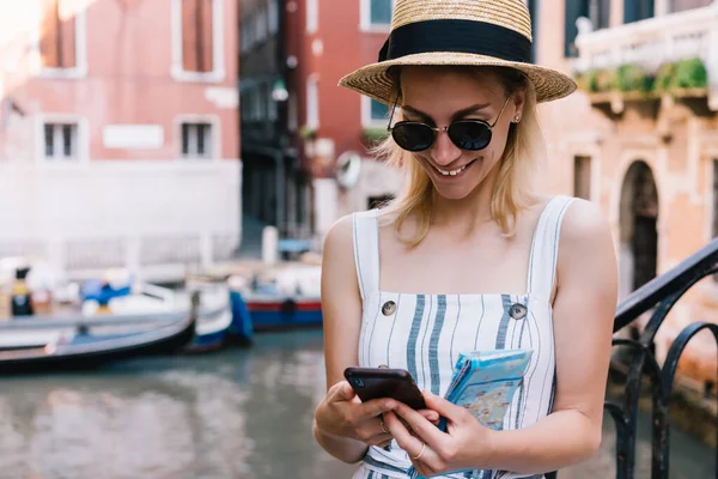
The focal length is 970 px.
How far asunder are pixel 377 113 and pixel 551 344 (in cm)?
1282

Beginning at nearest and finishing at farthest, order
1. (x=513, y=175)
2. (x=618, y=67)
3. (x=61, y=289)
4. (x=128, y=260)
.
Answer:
(x=513, y=175) < (x=618, y=67) < (x=61, y=289) < (x=128, y=260)

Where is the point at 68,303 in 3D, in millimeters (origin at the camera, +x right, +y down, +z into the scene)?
(-2958, 653, 9883)

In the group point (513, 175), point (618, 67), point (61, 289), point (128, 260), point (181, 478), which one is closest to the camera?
point (513, 175)

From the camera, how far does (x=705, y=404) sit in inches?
271

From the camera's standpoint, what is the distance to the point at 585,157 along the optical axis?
376 inches

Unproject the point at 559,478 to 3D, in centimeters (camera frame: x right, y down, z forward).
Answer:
(133, 159, 646)

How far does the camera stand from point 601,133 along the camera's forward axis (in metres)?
9.05

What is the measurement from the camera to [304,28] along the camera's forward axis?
565 inches

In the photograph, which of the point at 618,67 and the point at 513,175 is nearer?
the point at 513,175

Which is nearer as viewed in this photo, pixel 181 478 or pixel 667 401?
pixel 667 401

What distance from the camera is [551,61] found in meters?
9.82

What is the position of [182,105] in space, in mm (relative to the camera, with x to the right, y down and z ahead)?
(-2347, -1774, 12891)

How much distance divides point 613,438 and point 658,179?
2307 millimetres

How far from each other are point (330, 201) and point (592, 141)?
5156mm

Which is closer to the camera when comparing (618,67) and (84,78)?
(618,67)

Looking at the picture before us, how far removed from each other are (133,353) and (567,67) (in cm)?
503

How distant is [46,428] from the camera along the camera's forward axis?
7559mm

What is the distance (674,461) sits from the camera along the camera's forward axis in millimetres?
6531

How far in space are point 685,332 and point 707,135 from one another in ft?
21.7

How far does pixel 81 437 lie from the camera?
7320mm

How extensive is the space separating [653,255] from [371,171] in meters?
5.36

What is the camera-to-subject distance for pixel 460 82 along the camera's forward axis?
956mm
